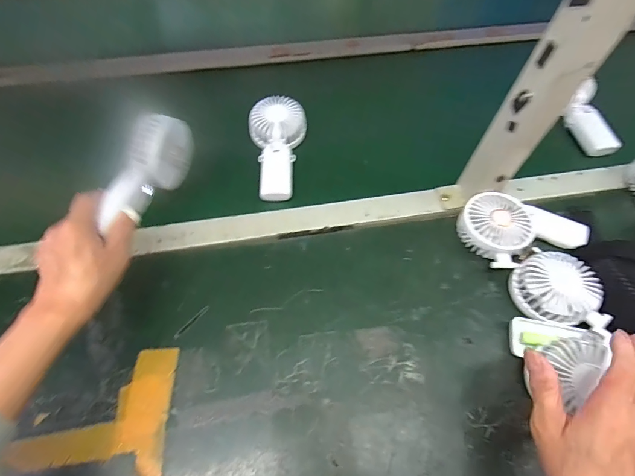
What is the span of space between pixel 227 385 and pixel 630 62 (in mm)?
1567

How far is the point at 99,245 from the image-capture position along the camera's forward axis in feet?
1.070

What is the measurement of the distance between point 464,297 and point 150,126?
16.91 inches

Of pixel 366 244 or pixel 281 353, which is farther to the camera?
pixel 366 244

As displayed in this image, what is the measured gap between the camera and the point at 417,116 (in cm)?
66.5

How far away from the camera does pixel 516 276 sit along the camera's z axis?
426 mm

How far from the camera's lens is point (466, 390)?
1.227ft

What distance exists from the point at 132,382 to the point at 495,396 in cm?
39.9

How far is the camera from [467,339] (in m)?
0.403

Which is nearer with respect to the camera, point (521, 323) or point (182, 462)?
point (182, 462)

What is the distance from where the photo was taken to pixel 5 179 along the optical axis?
654 millimetres

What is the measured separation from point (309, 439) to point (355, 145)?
1.682 feet

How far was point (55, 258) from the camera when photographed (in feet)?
1.021

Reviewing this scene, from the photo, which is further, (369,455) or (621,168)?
(621,168)

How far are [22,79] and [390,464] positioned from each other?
88.5 cm

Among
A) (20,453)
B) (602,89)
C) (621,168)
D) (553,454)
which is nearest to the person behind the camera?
(553,454)

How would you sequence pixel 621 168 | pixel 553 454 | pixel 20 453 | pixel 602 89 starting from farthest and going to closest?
pixel 602 89 > pixel 621 168 > pixel 20 453 > pixel 553 454

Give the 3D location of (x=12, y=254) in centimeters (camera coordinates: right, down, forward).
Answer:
(-39.1, 2.1, 43.1)

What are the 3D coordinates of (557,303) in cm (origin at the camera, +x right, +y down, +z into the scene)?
(27.3, 7.4, 38.7)

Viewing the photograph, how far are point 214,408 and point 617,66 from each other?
1.594m

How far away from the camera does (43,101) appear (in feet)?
2.221

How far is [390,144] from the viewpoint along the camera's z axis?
0.674 meters

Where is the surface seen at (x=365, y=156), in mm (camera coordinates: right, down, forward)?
(96, -162, 677)
